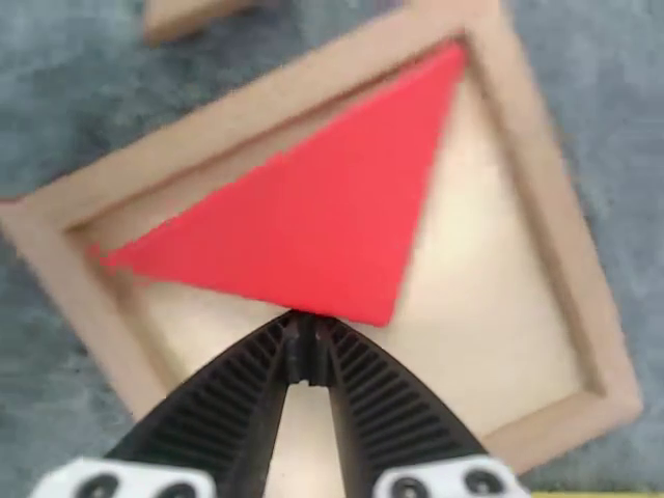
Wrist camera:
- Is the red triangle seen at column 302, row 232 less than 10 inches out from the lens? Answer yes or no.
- yes
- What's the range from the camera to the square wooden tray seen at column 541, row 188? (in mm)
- approximately 122 millimetres
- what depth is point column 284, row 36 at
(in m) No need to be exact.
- approximately 0.11 metres
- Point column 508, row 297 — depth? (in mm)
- approximately 132 millimetres
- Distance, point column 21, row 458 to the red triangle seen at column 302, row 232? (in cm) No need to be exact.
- approximately 10 centimetres
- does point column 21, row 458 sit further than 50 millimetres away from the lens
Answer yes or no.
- yes
